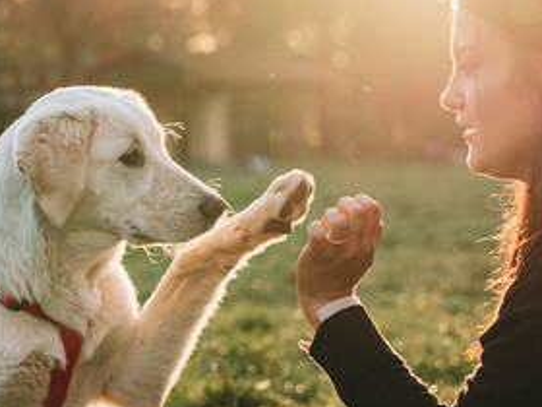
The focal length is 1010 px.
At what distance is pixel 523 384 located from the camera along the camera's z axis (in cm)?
220

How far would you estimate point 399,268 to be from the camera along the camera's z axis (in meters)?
10.7

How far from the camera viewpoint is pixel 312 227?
256cm

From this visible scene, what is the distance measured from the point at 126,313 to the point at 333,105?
48138 mm

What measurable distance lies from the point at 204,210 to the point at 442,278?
7.24 meters

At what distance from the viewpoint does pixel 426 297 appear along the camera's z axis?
28.7ft

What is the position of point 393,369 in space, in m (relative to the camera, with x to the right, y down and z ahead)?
(0.30, 0.41, 2.49)

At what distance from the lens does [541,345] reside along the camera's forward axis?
219cm

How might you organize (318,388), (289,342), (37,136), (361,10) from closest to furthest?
(37,136), (318,388), (289,342), (361,10)

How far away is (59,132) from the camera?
2982mm

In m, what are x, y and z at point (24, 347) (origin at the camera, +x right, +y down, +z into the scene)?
(-0.71, 0.41, 2.83)

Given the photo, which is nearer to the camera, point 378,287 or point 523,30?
point 523,30

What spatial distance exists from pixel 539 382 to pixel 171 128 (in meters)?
2.13

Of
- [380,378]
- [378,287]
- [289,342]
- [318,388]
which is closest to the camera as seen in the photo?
[380,378]

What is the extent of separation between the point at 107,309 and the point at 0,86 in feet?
144

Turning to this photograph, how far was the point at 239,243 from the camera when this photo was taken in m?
3.00

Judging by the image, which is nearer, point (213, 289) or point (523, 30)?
point (523, 30)

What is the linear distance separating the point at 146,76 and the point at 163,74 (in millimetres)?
802

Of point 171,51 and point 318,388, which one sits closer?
point 318,388

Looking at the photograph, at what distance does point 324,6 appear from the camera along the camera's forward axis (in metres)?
61.6

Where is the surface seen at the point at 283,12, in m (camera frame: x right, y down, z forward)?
(0.69, -11.74, 63.78)

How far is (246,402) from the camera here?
5.45 meters

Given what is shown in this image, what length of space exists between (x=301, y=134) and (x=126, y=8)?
1207 cm
